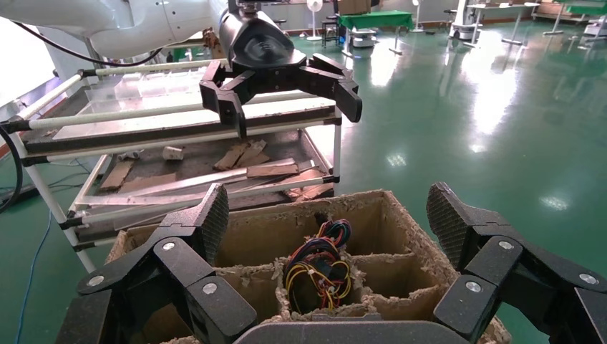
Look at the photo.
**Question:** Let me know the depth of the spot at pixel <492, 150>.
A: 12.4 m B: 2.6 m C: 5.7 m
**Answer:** B

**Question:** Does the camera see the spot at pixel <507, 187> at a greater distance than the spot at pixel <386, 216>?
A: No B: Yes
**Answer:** B

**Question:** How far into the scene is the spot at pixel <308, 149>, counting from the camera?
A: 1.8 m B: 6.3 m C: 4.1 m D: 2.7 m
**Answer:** A

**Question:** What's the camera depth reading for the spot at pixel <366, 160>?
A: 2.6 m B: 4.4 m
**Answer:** A

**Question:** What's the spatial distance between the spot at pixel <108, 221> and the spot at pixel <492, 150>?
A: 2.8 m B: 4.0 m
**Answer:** A

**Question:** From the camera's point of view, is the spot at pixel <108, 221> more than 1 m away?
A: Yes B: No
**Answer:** A

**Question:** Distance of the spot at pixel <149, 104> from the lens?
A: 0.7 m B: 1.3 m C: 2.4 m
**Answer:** B

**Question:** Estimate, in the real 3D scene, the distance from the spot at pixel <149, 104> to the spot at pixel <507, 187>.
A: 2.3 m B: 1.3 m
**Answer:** A

